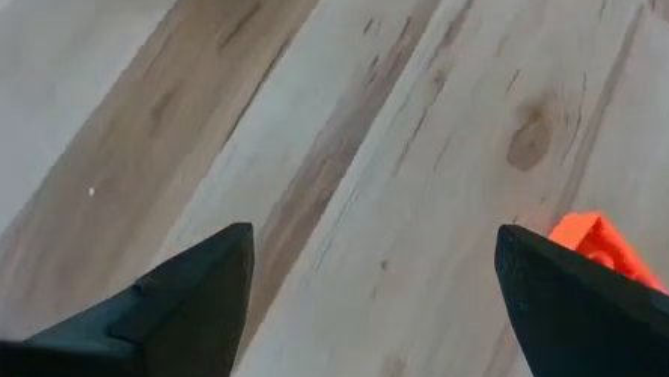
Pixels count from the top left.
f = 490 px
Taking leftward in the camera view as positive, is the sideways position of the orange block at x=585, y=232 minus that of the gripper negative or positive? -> Negative
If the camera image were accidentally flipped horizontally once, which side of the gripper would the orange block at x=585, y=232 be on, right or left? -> Left
